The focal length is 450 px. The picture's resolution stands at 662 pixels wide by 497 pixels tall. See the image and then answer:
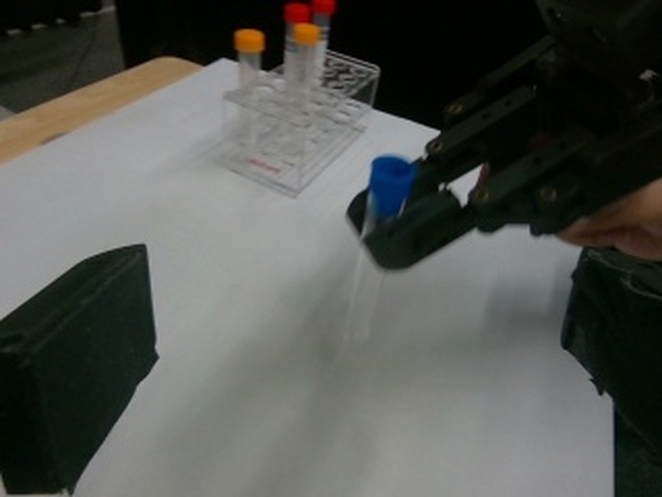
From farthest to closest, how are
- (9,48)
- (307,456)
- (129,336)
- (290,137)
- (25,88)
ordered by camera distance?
(9,48)
(25,88)
(290,137)
(307,456)
(129,336)

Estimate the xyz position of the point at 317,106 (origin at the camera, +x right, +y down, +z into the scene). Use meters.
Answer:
(-0.012, -0.124, 0.393)

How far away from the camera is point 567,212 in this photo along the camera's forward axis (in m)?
0.163

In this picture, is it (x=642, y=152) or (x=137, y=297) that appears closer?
(x=137, y=297)

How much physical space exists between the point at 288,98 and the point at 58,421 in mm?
368

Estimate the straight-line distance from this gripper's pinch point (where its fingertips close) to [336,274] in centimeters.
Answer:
22.6

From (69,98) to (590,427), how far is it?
1.932ft

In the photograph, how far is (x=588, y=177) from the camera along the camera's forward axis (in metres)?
0.157

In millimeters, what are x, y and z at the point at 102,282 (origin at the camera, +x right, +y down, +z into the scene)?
(-38, 6, 72)

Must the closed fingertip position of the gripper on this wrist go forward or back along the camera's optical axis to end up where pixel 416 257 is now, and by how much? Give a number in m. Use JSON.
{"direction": "forward", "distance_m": 0.071}

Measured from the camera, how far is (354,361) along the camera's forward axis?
0.938 ft

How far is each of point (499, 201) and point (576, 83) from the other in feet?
0.192

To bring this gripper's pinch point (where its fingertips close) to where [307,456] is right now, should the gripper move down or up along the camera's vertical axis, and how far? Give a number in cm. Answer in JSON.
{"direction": "down", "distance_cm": 10.3}

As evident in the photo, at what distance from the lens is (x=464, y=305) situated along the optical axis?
33.5 centimetres

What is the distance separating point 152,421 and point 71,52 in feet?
7.280

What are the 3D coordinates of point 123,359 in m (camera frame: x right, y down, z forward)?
(-0.037, 0.020, 0.078)

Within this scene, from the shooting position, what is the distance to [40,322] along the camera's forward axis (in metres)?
0.061

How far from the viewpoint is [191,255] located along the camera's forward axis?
33.1cm

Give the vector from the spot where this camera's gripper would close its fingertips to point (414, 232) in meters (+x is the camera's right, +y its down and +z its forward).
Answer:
(0.026, -0.014, 0.062)

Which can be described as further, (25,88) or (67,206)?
(25,88)

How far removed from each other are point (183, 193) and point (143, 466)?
227 mm

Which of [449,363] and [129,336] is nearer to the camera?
[129,336]

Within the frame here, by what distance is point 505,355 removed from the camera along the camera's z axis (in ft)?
1.006

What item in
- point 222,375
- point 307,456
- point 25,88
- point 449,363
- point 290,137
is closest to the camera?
point 307,456

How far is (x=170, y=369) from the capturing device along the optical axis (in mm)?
262

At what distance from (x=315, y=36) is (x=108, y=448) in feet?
1.094

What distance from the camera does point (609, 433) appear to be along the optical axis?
0.273 meters
